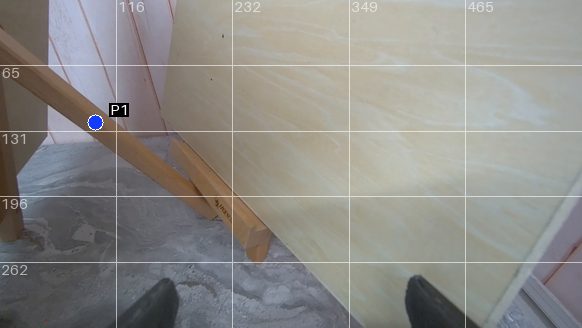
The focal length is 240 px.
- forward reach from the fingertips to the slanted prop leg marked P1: 4.8 inches
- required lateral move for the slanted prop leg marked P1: left
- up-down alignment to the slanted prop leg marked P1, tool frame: up 0.9 inches
